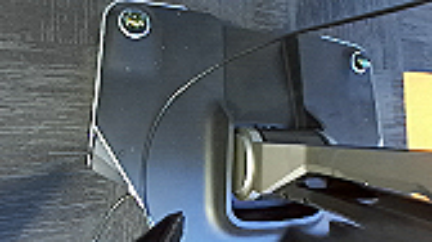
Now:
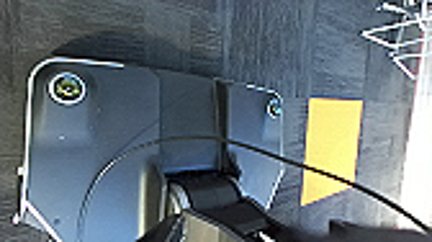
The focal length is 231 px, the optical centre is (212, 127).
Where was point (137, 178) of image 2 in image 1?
[202, 123]
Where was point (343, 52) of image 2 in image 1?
out of view
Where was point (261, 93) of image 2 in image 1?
[340, 47]
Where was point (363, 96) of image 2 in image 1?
out of view
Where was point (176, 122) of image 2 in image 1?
[241, 72]
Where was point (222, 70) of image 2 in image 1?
hidden
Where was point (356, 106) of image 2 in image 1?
out of view
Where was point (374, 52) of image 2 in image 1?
out of view
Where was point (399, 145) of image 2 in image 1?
out of view
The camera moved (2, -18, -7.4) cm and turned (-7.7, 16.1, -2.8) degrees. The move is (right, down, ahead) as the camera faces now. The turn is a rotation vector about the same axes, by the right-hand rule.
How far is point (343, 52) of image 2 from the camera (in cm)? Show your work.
Same point in image 1: out of view, so can't triangulate
Depth ≈ 147.6 cm
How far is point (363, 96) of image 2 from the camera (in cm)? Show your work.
Same point in image 1: out of view, so can't triangulate
Depth ≈ 170.3 cm
